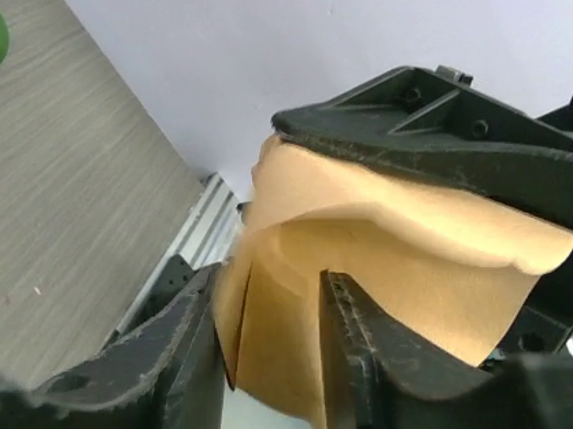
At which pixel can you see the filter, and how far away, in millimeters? (396, 276), 148 mm
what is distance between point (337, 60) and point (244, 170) Approximately 250 mm
